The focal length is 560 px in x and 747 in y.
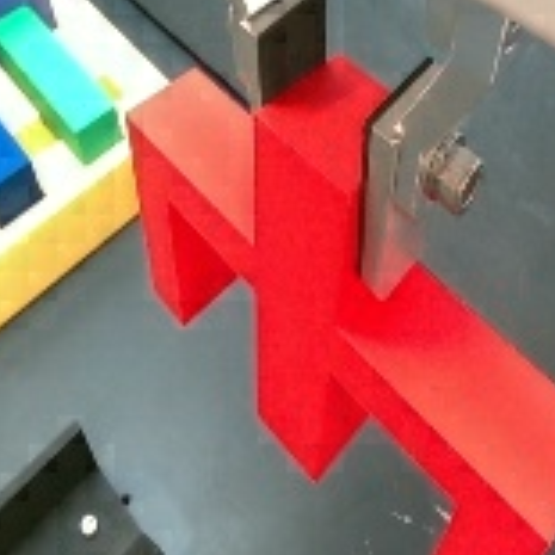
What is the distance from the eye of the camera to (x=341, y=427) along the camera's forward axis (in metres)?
0.187

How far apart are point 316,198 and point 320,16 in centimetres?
3.4

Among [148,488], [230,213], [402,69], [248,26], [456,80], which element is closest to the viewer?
[456,80]

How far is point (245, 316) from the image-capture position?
45.4cm

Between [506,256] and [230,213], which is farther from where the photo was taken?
[506,256]

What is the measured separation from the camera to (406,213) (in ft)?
0.391

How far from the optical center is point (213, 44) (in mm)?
591

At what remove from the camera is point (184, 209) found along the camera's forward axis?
18.4cm

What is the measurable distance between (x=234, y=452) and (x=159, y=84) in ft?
0.837

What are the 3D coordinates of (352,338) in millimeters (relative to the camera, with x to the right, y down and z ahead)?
(20, 12, 143)

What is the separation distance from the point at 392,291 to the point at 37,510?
29.6cm

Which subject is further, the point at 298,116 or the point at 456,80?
the point at 298,116

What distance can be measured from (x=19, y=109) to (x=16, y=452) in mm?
220

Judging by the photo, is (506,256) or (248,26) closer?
(248,26)

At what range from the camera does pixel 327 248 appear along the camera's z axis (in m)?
0.134

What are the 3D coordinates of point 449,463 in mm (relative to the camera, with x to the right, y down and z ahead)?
(42, 34, 131)

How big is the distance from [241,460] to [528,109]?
0.965ft

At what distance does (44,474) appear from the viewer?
0.344 m

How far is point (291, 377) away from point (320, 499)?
0.746 feet

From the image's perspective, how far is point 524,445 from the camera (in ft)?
0.418

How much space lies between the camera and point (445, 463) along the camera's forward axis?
132 mm

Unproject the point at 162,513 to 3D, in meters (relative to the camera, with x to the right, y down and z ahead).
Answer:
(-0.077, 0.120, 0.375)

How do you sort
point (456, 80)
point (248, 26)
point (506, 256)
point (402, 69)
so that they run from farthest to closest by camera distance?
point (402, 69) > point (506, 256) > point (248, 26) > point (456, 80)
